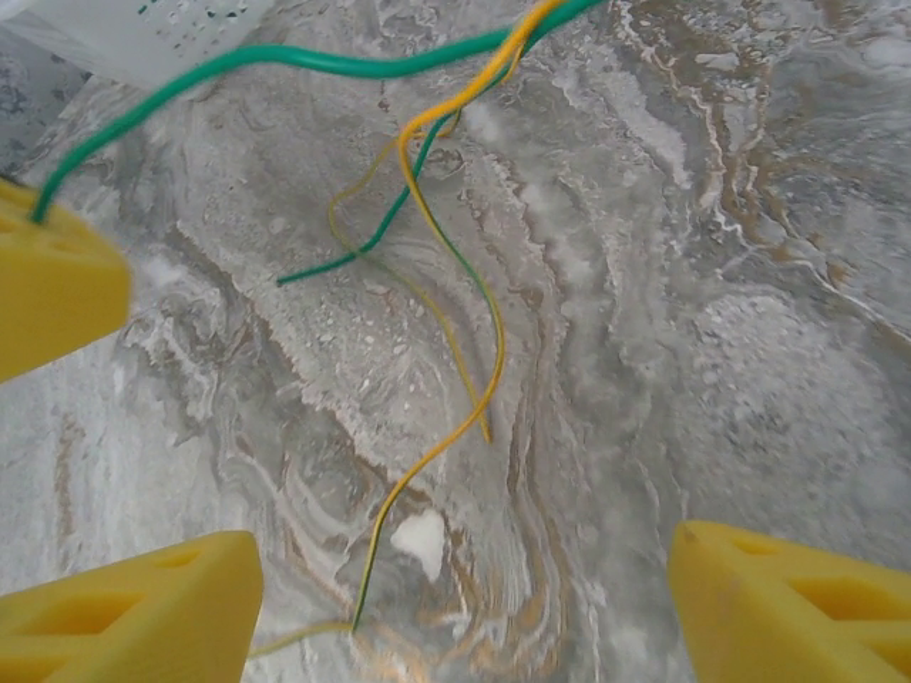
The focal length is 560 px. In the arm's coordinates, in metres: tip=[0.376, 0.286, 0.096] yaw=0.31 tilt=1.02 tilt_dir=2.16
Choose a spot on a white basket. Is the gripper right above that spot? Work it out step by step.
White basket: at (140, 43)
Where the gripper would land: (576, 593)
Gap right in the image ≈ -0.204 m
Gap up in the image ≈ 0.297 m
Image right, in the arm's axes = (cos(yaw), sin(yaw)) = (cos(0.31), sin(0.31)) = (0.952, 0.305)
Image up, in the arm's axes = (-sin(yaw), cos(yaw)) = (-0.305, 0.952)
Move = gap right × image right + gap up × image up = -0.204 × (0.952, 0.305) + 0.297 × (-0.305, 0.952) = (-0.285, 0.221) m
Goal = tip + move = (0.376, 0.286) + (-0.285, 0.221) = (0.091, 0.507) m
Distance to move = √((-0.285)² + 0.221²) = 0.361 m
Lined up (within 0.02 m)? 0.361 ≥ 0.02, so no
